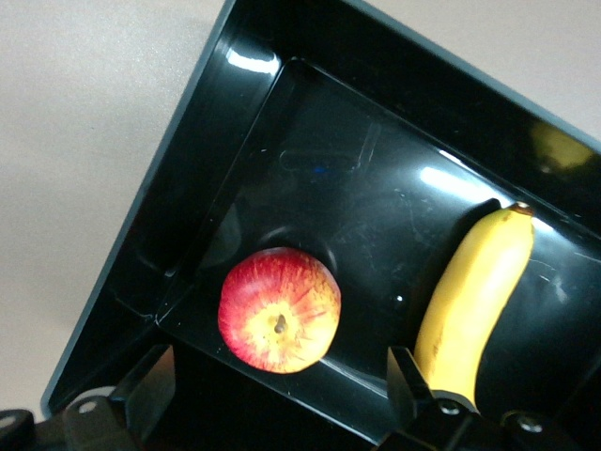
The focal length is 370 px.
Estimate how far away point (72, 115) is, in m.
0.254
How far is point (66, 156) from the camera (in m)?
0.260
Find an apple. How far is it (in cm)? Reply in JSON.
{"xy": [278, 315], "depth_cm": 20.1}
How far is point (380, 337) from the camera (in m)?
0.269
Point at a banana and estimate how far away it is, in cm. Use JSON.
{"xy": [483, 272], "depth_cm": 21.7}
